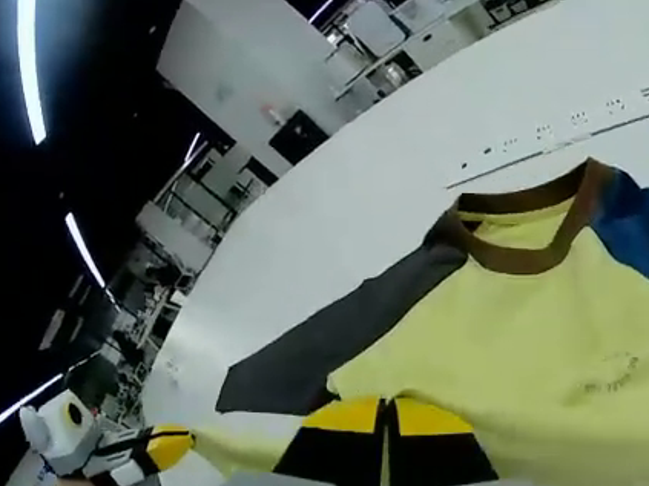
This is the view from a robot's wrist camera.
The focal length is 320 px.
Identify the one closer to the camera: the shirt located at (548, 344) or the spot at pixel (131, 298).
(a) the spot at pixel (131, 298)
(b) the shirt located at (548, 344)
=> b
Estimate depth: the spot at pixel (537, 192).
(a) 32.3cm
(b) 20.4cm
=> b
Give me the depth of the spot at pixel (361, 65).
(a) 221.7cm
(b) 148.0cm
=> a
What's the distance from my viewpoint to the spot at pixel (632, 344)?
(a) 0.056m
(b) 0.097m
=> b
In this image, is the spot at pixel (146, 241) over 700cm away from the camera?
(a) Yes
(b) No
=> b
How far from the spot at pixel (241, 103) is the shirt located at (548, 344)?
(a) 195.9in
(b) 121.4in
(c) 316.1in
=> b
